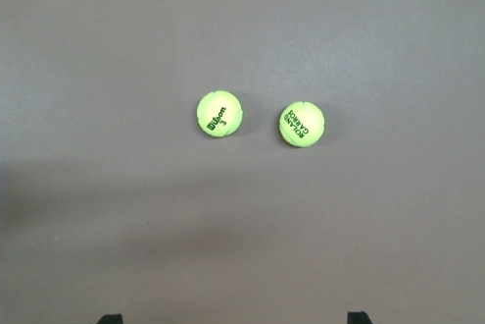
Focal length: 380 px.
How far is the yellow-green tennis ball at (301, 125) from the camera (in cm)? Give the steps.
True span ≈ 6.5 cm
Endpoints: (301, 102), (301, 146)
Span in pixels = 146 − 102 = 44 px
Depth = focal length × true span ÷ span in pixels = 380 × 6.5 ÷ 44 = 56.1 cm
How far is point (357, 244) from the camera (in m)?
0.649
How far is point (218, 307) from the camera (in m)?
0.668
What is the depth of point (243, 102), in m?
0.607
